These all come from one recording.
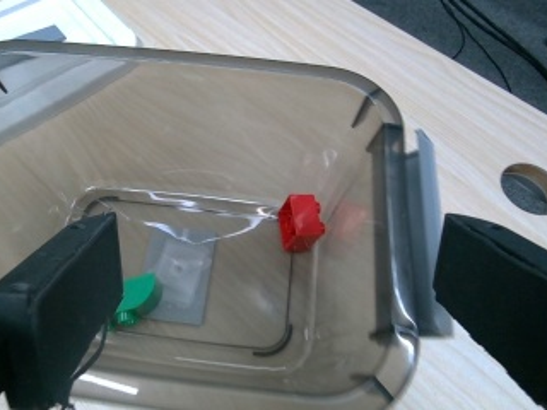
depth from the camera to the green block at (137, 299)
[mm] 227
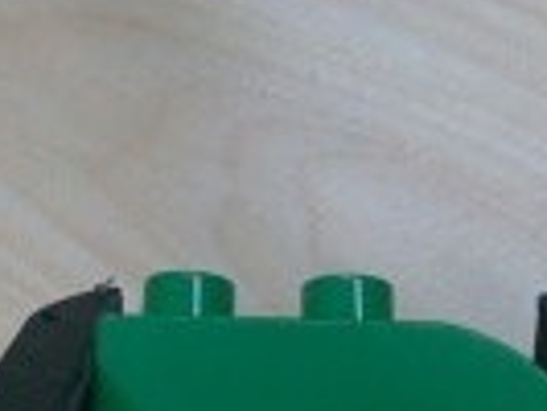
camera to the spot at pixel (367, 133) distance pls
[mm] 144
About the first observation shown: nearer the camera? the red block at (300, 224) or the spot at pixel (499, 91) red block at (300, 224)
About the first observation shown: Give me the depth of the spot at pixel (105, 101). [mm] 221
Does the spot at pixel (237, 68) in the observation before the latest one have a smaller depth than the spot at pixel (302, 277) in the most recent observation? no
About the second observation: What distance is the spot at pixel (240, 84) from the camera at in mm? 148
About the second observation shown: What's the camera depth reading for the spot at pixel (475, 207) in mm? 138
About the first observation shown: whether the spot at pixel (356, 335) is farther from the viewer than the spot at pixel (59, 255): yes
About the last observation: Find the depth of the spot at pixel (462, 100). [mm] 146
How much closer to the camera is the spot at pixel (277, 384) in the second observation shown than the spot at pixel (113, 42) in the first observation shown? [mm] 286
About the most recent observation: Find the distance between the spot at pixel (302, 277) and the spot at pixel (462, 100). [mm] 39
